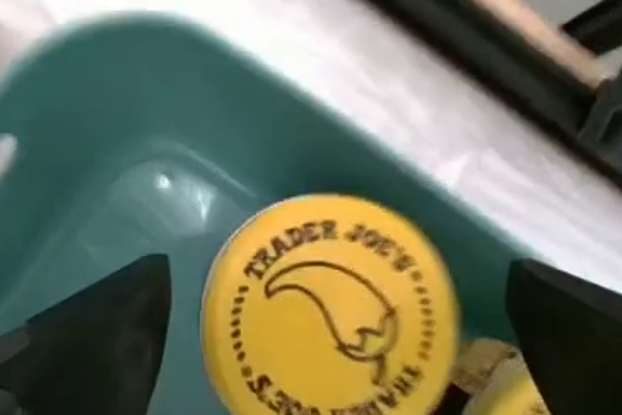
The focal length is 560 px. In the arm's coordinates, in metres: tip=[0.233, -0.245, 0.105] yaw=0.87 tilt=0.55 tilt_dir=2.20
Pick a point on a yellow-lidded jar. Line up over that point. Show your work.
Yellow-lidded jar: pixel (330, 303)
Going straight down, the gripper lands at: (342, 278)
Gap right in the image ≈ -0.003 m
Gap up in the image ≈ -0.005 m
Image right, in the arm's axes = (cos(yaw), sin(yaw)) = (cos(0.87), sin(0.87)) = (0.645, 0.764)
Image up, in the arm's axes = (-sin(yaw), cos(yaw)) = (-0.764, 0.645)
Move = gap right × image right + gap up × image up = -0.003 × (0.645, 0.764) + (-0.005) × (-0.764, 0.645) = (0.002, -0.006) m
New position = tip + move = (0.233, -0.245) + (0.002, -0.006) = (0.235, -0.251) m
Distance to move = √(0.002² + (-0.006)²) = 0.006 m
Lined up to begin with (within 0.02 m)? 0.006 < 0.02, so yes
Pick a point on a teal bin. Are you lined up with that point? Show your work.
Teal bin: pixel (144, 135)
Going straight down, the gripper lands at: (342, 278)
Gap right in the image ≈ -0.049 m
Gap up in the image ≈ 0.049 m
Image right, in the arm's axes = (cos(yaw), sin(yaw)) = (cos(0.87), sin(0.87)) = (0.645, 0.764)
Image up, in the arm's axes = (-sin(yaw), cos(yaw)) = (-0.764, 0.645)
Move = gap right × image right + gap up × image up = -0.049 × (0.645, 0.764) + 0.049 × (-0.764, 0.645) = (-0.069, -0.006) m
New position = tip + move = (0.233, -0.245) + (-0.069, -0.006) = (0.164, -0.251) m
Distance to move = √((-0.069)² + (-0.006)²) = 0.069 m
Lined up (within 0.02 m)? 0.069 ≥ 0.02, so no
